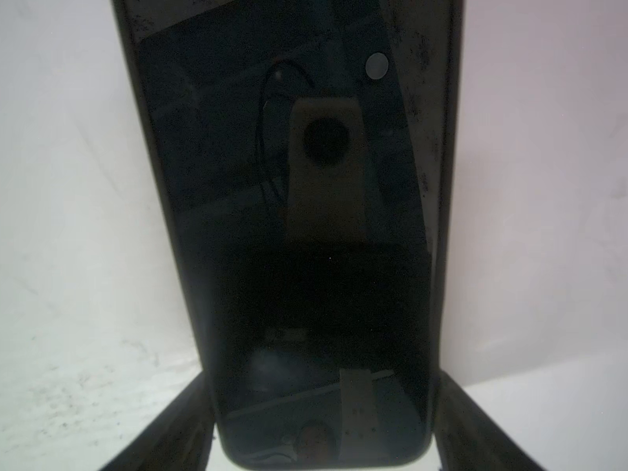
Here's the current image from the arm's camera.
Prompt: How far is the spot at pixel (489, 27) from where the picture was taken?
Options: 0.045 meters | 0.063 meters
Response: 0.063 meters

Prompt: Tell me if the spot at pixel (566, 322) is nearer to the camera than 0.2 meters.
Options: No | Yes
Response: Yes

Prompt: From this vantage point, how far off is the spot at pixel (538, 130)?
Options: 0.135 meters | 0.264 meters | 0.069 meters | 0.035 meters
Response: 0.069 meters

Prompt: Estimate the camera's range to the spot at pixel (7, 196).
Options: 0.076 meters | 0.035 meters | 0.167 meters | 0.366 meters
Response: 0.076 meters

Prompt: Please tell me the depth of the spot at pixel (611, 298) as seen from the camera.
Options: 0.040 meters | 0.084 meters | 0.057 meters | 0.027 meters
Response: 0.084 meters

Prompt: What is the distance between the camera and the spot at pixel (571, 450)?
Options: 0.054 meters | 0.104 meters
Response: 0.104 meters

